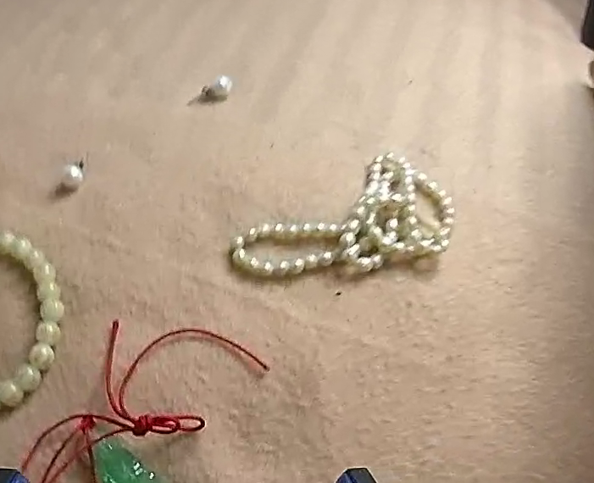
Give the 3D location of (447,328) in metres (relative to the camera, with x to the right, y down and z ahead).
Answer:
(0.045, 0.024, 0.149)

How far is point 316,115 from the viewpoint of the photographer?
19.8 cm

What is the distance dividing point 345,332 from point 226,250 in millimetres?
45

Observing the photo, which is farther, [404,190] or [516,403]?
[404,190]

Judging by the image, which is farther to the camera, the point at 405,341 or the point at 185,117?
the point at 185,117

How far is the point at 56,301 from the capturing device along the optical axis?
0.480 ft

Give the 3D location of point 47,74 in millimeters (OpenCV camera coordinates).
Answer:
(-111, -83, 217)

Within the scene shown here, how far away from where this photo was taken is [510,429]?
0.435 feet

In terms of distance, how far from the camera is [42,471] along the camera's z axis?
4.74 inches

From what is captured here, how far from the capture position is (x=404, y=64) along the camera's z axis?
8.69 inches

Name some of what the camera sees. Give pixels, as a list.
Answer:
- red cord (147, 424)
- bunched pearl necklace (363, 224)

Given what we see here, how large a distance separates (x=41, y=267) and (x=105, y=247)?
22 mm

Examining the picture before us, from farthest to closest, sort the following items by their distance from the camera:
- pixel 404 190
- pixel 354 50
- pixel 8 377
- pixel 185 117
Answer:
1. pixel 354 50
2. pixel 185 117
3. pixel 404 190
4. pixel 8 377

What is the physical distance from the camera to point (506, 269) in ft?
0.530

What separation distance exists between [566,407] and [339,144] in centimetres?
11.7

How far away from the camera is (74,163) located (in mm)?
182

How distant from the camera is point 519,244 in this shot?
0.168 meters

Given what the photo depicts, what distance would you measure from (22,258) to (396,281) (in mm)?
121
